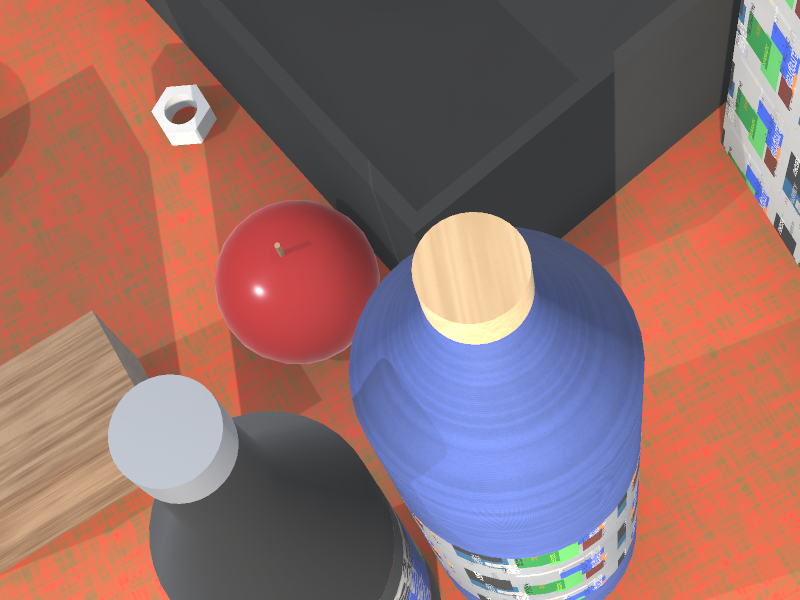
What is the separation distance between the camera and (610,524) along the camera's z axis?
0.527 metres

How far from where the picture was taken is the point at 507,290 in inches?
14.90

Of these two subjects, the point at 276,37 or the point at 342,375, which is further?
the point at 276,37

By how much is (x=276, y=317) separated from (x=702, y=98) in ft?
0.724

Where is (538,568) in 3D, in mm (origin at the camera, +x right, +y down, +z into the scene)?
(48, 93, 531)

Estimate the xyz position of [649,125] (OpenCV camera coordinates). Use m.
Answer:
(0.111, -0.078, 0.682)

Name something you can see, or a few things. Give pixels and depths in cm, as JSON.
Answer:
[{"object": "nut", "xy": [177, 102], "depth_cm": 76.0}]

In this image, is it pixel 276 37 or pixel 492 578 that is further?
pixel 276 37

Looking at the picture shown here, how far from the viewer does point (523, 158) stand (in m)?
0.612

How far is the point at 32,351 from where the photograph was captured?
0.657 meters

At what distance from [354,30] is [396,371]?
1.226 feet

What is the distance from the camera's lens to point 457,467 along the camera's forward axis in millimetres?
431

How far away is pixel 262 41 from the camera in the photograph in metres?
0.770

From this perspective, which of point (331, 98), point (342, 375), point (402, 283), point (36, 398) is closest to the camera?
point (402, 283)

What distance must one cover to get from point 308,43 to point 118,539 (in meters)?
0.261

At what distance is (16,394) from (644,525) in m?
0.275

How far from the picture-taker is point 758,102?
0.640 m

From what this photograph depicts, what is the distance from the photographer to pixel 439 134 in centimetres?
73.9
